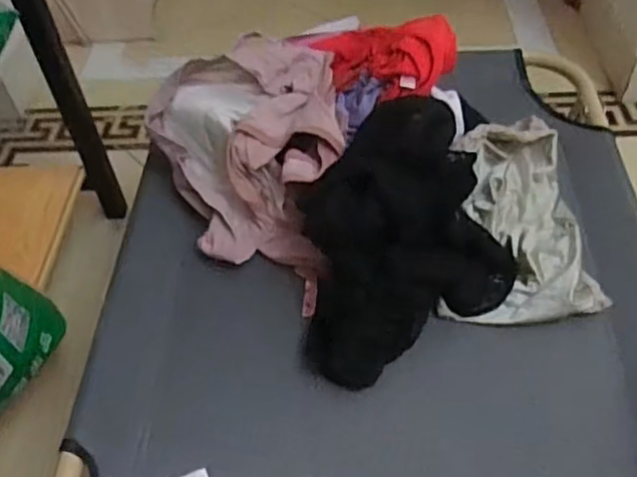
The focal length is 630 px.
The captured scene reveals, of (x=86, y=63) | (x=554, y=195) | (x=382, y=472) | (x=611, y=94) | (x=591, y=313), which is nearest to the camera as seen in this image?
(x=382, y=472)

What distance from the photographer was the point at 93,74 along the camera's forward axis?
1.346 meters

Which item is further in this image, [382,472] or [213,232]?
[213,232]

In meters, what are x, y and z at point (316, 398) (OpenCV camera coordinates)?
(-0.002, 0.144, 0.569)

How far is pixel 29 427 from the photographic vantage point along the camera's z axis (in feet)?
2.798

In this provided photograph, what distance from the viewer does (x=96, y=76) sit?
4.438 ft

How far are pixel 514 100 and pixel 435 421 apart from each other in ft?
1.424

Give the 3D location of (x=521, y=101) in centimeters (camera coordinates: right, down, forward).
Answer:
(25.4, -17.2, 79.5)

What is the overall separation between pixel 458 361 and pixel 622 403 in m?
0.140

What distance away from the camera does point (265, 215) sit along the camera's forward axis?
66.0 centimetres

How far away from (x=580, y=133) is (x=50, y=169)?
76.3cm

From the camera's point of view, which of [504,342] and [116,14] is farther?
[116,14]

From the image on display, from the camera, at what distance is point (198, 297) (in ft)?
2.099

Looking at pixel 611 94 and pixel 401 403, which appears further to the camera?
pixel 611 94

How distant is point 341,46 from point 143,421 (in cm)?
46.0

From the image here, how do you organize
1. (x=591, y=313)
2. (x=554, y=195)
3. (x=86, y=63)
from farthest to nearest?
(x=86, y=63) > (x=554, y=195) > (x=591, y=313)

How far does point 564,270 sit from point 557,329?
60mm

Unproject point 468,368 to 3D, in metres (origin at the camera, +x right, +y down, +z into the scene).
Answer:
(0.139, 0.120, 0.585)

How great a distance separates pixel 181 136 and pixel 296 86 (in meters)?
0.135

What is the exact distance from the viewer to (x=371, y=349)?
1.843 feet

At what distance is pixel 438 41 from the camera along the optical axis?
62.2 centimetres

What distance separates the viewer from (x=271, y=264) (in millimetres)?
661

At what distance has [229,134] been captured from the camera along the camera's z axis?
0.634 m
